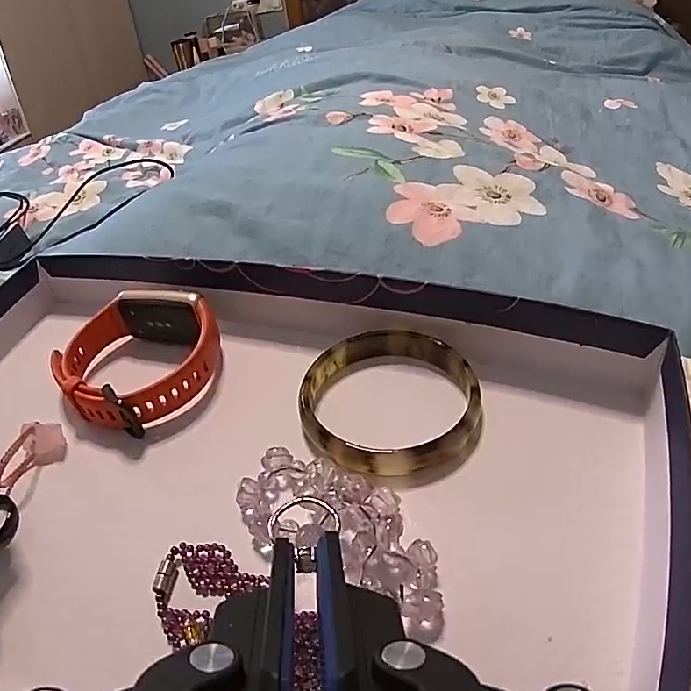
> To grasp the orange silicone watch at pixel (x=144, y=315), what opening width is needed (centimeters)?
Roughly 6.6 cm
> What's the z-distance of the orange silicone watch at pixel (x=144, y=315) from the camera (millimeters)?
Roughly 217 mm
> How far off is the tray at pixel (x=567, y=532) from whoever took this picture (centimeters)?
Roughly 14.2 cm
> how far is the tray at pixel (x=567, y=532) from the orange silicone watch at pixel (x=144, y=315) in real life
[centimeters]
Roughly 18.0 cm
